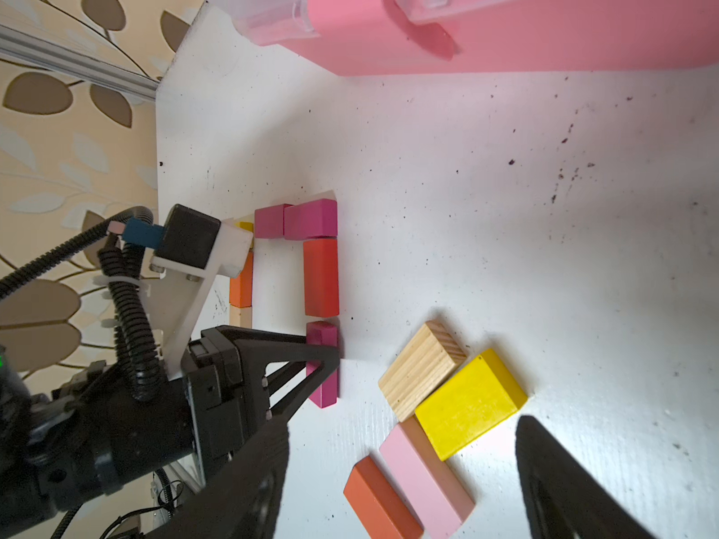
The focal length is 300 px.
My fingers vs the magenta block seen at [321, 332]: how far apart, left to right? [inches]
=> left 2.4 inches
Estimate how far from the lens the magenta block seen at [321, 332] is. [inches]
=> roughly 9.5 inches
